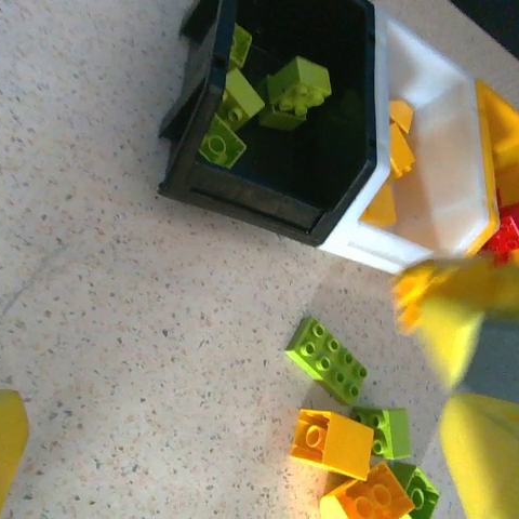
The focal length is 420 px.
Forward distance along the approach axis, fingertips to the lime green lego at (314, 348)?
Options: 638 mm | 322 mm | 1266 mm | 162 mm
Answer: 162 mm
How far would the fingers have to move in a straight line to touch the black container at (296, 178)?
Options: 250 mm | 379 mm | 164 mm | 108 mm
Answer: 250 mm
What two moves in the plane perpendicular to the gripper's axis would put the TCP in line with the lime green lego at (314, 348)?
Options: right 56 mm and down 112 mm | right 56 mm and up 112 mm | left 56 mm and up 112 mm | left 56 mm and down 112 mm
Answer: right 56 mm and down 112 mm
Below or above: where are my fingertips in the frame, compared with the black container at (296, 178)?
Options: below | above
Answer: below
